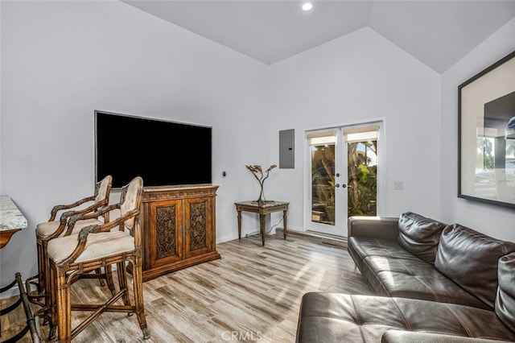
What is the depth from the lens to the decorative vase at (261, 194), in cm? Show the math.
Edge pixels: (262, 181), (259, 204)
Physical size across the view ≈ 40.7 cm
Size in pixels = √((262 − 259)² + (204 − 181)²) = 23 px
Focal length ≈ 260 px
Distance = focal length × physical size ÷ size in pixels = 260 × 40.7 ÷ 23 = 460.1 cm
